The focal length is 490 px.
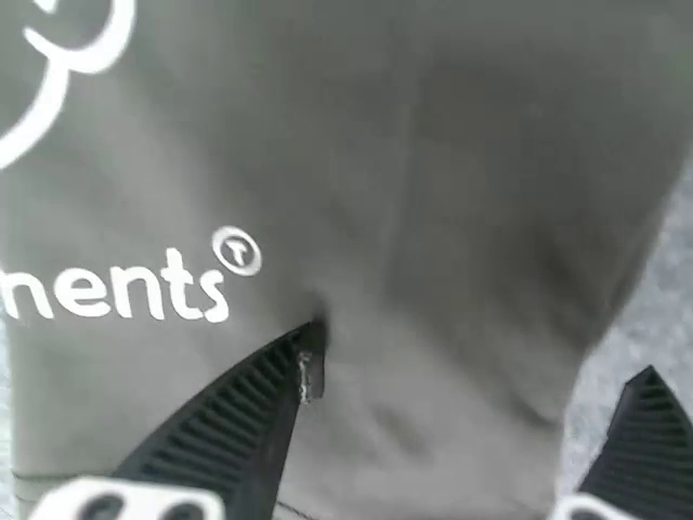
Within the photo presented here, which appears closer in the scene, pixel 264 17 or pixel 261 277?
pixel 264 17

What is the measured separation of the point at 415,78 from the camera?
0.361 feet

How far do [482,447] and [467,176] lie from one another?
0.08m

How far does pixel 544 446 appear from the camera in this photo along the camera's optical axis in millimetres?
141

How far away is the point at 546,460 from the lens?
0.14 metres

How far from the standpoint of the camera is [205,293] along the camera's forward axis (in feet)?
0.44

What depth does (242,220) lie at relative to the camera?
0.13m

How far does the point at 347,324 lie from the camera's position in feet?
0.43

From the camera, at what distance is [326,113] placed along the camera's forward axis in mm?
115

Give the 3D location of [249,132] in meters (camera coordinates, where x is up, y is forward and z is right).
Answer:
(0.031, 0.118, -0.026)

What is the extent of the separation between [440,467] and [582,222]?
8.2 cm

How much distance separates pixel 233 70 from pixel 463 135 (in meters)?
0.06

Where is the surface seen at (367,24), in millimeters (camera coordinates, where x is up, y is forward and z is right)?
(52, 107, 2)

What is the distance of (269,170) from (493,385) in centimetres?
8.3

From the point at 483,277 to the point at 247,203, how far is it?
6.3 cm

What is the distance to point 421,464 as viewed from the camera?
14.6 cm

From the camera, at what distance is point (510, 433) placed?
0.14 m

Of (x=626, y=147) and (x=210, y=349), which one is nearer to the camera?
(x=626, y=147)

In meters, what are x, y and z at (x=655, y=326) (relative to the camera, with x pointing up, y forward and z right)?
(-0.018, 0.134, 0.082)

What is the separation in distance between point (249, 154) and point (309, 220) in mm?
22

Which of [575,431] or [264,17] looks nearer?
[264,17]
